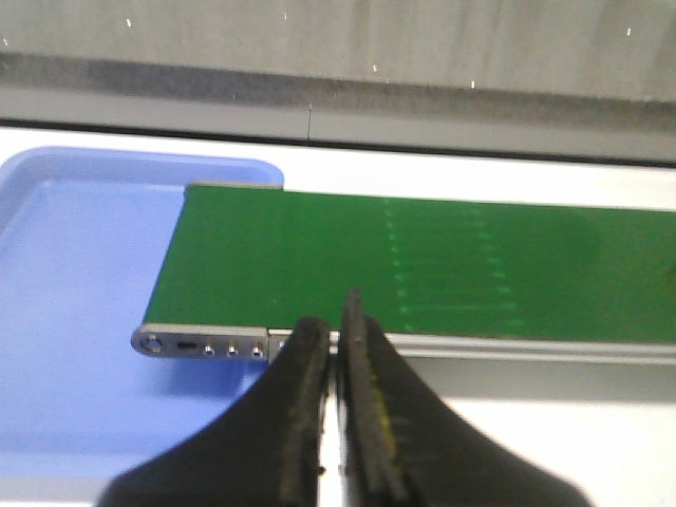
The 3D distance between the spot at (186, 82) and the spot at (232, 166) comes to 12 centimeters.
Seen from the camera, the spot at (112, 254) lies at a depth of 45 centimeters.
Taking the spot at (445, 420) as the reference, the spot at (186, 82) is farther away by 48 centimeters.
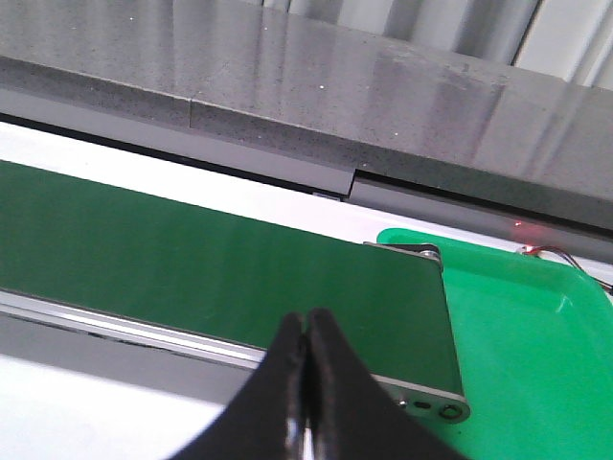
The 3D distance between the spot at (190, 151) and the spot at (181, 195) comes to 8 centimeters.
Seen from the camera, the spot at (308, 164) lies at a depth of 63 centimeters.
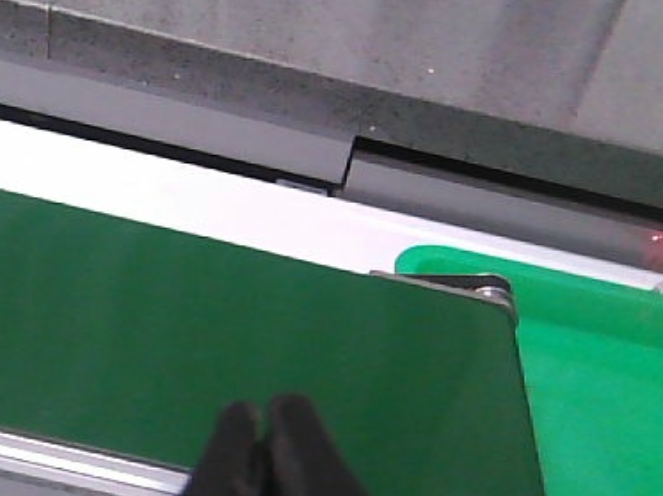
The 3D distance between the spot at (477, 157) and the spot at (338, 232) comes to 11 centimeters.
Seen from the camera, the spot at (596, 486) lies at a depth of 47 centimeters.
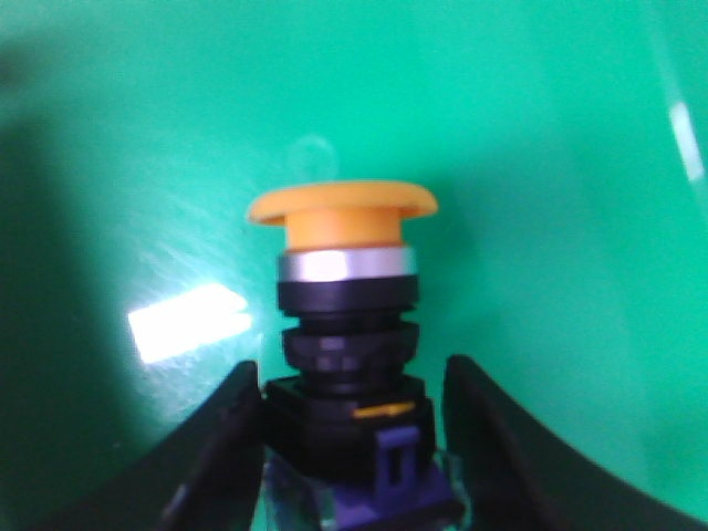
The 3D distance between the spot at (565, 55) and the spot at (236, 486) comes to 16 centimeters.
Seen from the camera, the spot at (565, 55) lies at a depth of 17 centimeters.
